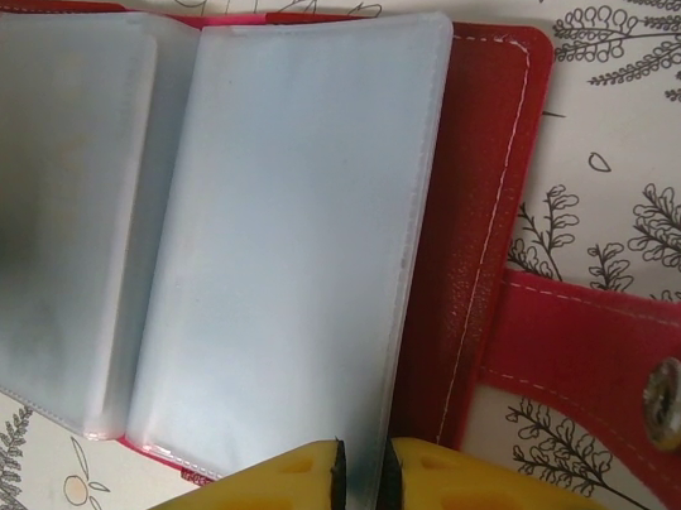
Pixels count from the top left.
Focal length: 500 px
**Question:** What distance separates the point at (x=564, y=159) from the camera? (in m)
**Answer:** In camera coordinates, the point at (x=564, y=159) has a depth of 0.087 meters.

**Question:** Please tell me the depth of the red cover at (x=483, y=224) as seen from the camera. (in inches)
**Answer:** The red cover at (x=483, y=224) has a depth from the camera of 3.5 inches.

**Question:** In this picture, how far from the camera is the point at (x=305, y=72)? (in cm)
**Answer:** Measured from the camera, the point at (x=305, y=72) is 9.3 centimeters away.

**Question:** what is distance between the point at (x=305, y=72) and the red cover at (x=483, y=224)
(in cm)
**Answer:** The distance of the point at (x=305, y=72) from the red cover at (x=483, y=224) is about 4.3 centimeters.

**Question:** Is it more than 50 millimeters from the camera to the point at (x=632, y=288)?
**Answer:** yep

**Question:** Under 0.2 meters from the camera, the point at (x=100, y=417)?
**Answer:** yep

